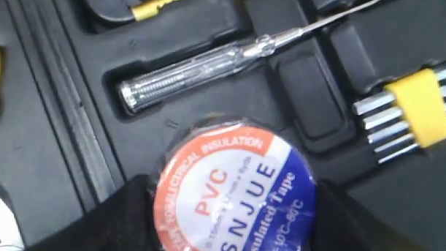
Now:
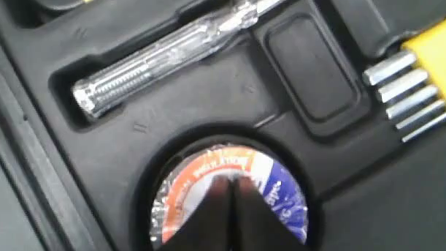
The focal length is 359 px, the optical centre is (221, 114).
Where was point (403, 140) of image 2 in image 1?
[378, 161]
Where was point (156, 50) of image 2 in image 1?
[191, 65]
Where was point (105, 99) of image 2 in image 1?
[146, 98]
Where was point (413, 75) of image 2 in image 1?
[391, 111]
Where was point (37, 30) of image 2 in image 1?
[97, 36]
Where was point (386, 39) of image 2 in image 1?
[373, 80]
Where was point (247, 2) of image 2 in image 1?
[267, 37]
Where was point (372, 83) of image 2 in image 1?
[359, 113]
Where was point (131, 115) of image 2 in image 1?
[167, 114]
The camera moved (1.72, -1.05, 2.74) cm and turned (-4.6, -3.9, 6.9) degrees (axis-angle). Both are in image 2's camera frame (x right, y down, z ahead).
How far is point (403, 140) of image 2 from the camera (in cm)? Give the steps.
Same point in image 1: (378, 161)
Lens distortion: small
Corrected for the turn = (378, 161) rotated by (4.6, 3.9, -6.9) degrees = (410, 112)
Shift in y = 112 − 140 = -28 px
Pixels from centre = 112 − 114 = -2 px
Depth = (focal length × move down − pixels from centre × move ahead) / shift = (359 × (-1.05) − (-2) × 2.74) / (-28) = (-376.95 − (-5.48)) / (-28) = -371.47 / (-28) = 13.3 cm
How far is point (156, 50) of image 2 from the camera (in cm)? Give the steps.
Same point in image 1: (191, 65)
Lens distortion: small
Corrected for the turn = (191, 65) rotated by (4.6, 3.9, -6.9) degrees = (208, 38)
Shift in x = 208 − 156 = 52 px
Pixels from centre = 208 − 221 = -13 px
Depth = (focal length × move right − pixels from centre × move ahead) / shift = (359 × 1.72 − (-13) × 2.74) / 52 = (617.48 − (-35.62)) / 52 = 653.1 / 52 = 12.6 cm
